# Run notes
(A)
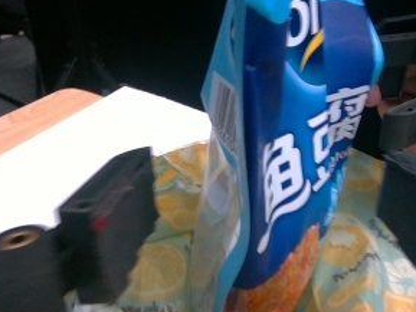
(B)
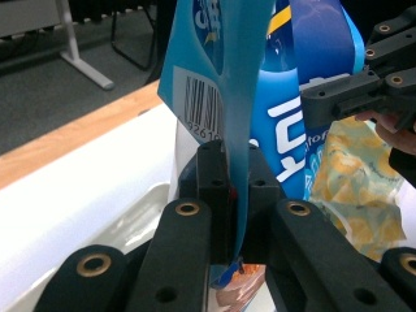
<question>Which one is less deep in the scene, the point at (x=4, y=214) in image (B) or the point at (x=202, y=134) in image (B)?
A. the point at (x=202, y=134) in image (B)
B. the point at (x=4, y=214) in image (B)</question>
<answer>A. the point at (x=202, y=134) in image (B)</answer>
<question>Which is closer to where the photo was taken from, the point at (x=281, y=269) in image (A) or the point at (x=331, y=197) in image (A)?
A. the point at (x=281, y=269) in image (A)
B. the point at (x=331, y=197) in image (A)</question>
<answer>A. the point at (x=281, y=269) in image (A)</answer>
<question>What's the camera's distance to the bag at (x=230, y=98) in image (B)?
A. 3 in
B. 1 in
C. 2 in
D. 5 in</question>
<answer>A. 3 in</answer>
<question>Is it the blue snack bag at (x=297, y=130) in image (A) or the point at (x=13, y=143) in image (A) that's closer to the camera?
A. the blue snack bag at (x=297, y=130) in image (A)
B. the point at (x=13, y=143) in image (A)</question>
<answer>A. the blue snack bag at (x=297, y=130) in image (A)</answer>
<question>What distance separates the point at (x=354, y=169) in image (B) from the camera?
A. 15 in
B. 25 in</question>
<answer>A. 15 in</answer>
